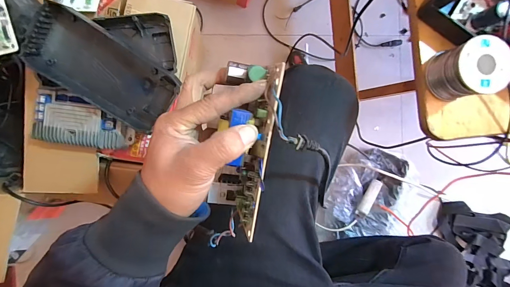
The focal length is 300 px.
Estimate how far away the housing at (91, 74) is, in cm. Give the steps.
Edges: (30, 25), (170, 106)
Physical size ≈ 24.7 cm
Size in the image = √((170 − 30)² + (106 − 25)²) = 162 px
Depth = focal length × physical size / size in the image = 300 × 24.7 / 162 = 45.7 cm
